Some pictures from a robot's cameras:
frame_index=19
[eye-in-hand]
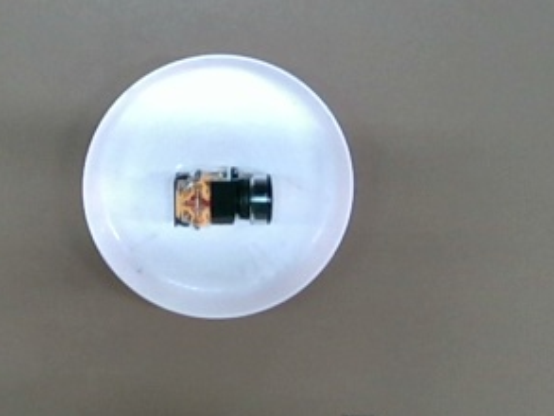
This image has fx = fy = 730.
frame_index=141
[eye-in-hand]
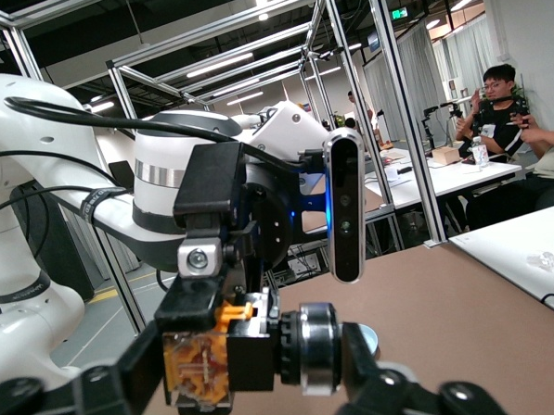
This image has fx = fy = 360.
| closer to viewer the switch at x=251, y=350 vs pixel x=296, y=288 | the switch at x=251, y=350 |
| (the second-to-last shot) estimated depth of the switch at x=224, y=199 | 19.4 in |
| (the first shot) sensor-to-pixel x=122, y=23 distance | 19.0 in |
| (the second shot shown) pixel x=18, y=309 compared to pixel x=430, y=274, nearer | pixel x=18, y=309 |
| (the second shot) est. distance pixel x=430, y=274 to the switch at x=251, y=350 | 42.8 in |
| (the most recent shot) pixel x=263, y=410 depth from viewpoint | 30.1 in |
